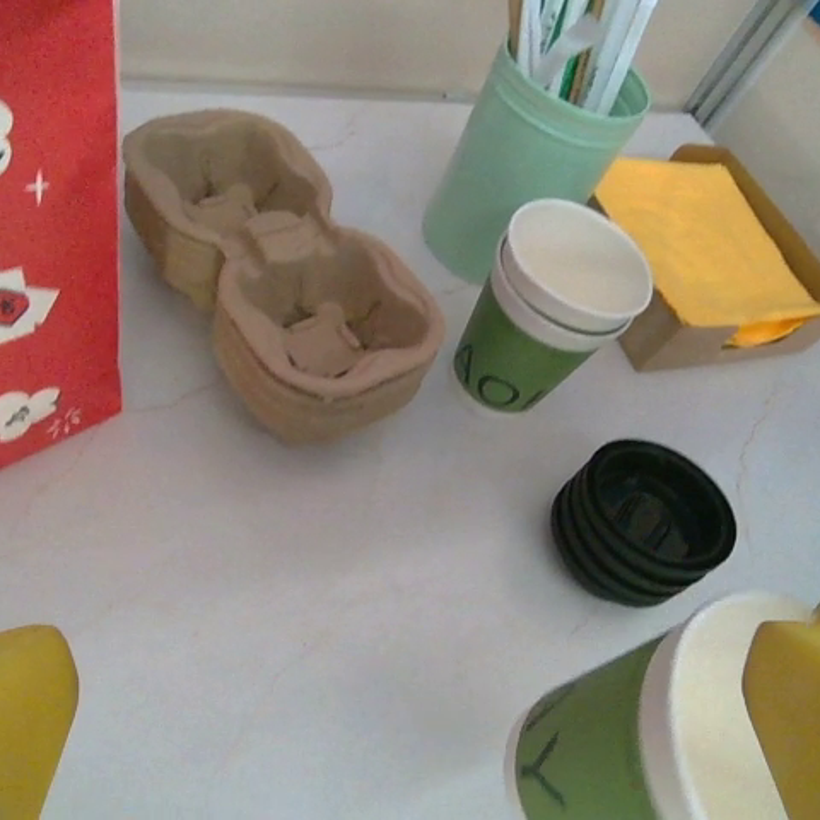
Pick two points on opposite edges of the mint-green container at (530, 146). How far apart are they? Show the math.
True span ~ 9.6 cm
Edges: (462, 135), (589, 193)
Span in the image = sqrt((589 - 462)**2 + (193 - 135)**2) = 140 px
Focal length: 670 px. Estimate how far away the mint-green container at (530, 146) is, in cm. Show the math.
Distance from the camera = focal length * true span / span in the image = 670 * 9.6 / 140 = 45.9 cm
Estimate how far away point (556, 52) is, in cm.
37.0
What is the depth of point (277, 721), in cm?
31.5
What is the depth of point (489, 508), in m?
0.414
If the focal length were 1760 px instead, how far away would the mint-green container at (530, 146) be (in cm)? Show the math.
Distance from the camera = focal length * true span / span in the image = 1760 * 9.6 / 140 = 120.7 cm
